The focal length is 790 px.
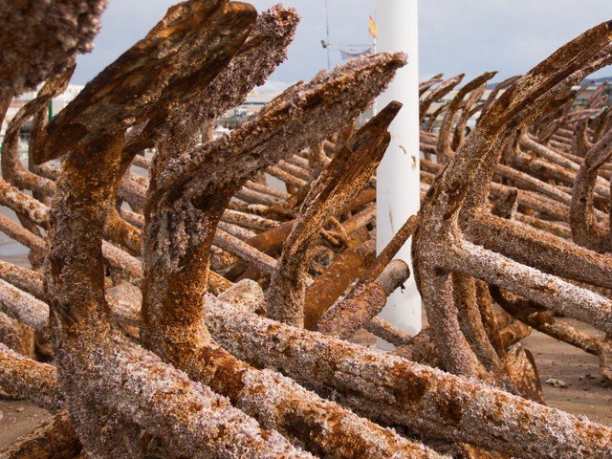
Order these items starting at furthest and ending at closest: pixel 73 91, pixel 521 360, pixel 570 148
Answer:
pixel 73 91 → pixel 570 148 → pixel 521 360

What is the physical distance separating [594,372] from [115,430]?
10.3 ft

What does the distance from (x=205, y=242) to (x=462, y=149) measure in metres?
1.20

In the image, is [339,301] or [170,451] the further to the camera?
[339,301]

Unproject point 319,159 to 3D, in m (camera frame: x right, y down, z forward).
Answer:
(0.12, -0.54, 6.07)

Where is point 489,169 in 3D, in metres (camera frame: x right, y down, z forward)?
(0.61, -0.20, 2.57)

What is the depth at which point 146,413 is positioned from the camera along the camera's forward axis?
1.41 metres

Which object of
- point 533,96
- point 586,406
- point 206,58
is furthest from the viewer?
point 586,406

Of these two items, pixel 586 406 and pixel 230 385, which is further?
pixel 586 406

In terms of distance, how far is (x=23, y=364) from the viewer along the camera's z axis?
2.01 m

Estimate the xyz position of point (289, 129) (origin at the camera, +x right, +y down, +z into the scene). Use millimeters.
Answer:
(-25, -170, 1348)

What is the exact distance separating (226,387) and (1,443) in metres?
2.36

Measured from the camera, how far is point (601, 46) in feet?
7.53

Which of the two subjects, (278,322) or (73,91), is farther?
(73,91)

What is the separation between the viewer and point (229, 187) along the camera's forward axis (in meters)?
1.47

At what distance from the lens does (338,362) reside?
1680 mm

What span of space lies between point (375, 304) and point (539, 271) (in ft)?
1.97

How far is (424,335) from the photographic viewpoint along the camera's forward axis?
2.83 meters

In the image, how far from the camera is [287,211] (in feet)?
16.4

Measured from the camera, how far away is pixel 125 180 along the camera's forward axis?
4168mm

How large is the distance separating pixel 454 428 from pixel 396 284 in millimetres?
1563

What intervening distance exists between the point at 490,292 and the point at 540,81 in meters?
1.04

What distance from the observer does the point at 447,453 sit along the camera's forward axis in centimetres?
232
